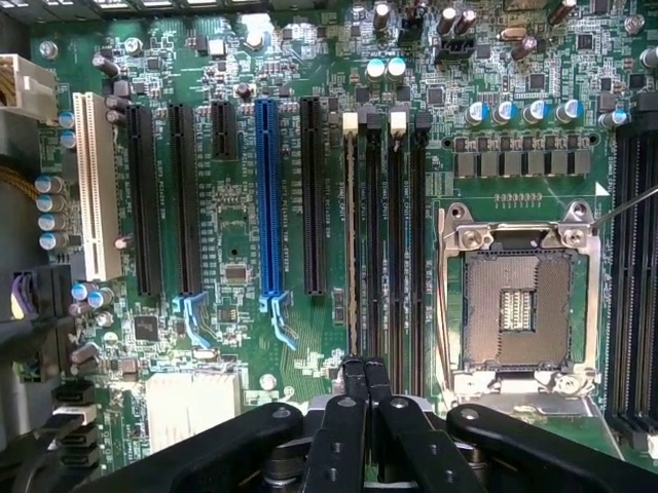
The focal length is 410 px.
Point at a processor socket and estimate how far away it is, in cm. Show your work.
Position in the image: (517, 307)
Endpoints: (518, 370), (520, 251)
Apparent span = sqrt((520 - 518)**2 + (370 - 251)**2) = 119 px
Physical span ~ 5.7 cm
Depth = focal length * physical span / apparent span = 410 * 5.7 / 119 = 19.6 cm
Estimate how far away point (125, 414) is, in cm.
20.7
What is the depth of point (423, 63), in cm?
18.4
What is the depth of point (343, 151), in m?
0.189
